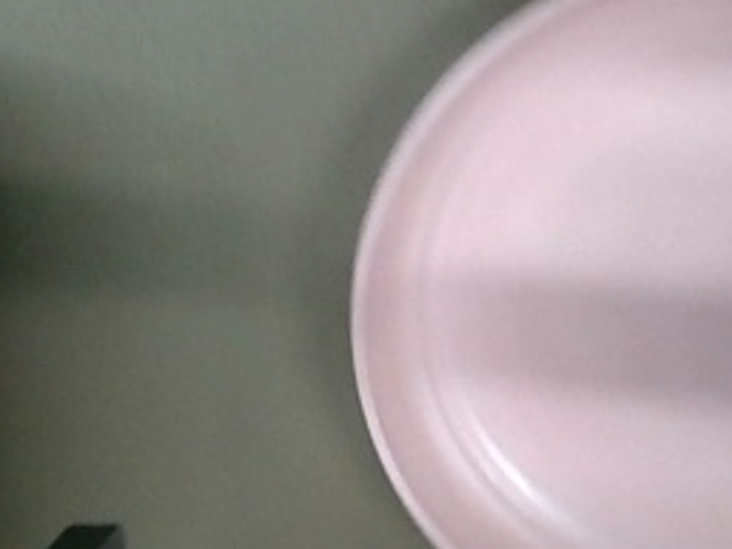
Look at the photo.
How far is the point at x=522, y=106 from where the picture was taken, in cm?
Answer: 27.6
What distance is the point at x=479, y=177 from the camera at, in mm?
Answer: 285
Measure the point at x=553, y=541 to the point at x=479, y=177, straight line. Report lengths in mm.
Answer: 106
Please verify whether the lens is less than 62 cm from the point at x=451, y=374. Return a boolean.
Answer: True
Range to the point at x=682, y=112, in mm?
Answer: 272
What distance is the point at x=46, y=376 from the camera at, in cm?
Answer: 33.5
